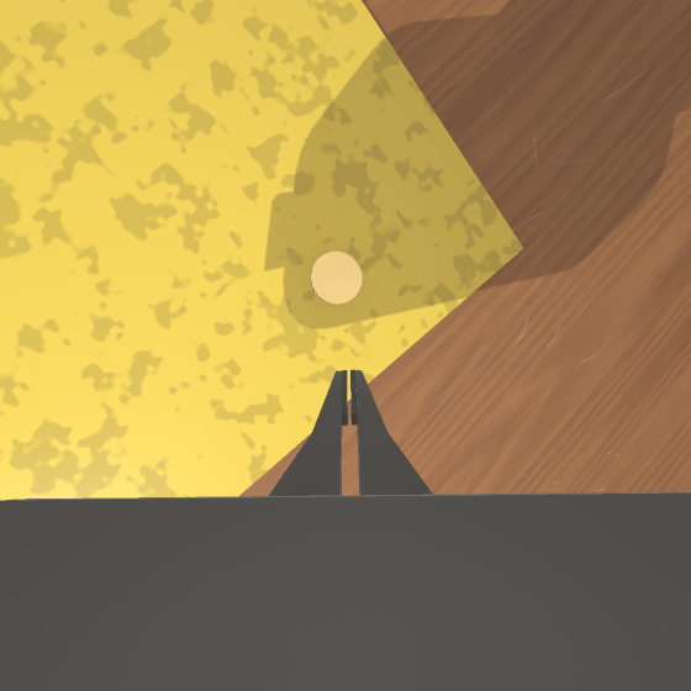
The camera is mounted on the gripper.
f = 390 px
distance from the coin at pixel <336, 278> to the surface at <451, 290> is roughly 0.051 m
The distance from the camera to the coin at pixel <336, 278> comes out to 0.154 m.
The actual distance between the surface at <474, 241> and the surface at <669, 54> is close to 0.145 m.
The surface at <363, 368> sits 0.160 m from the camera.
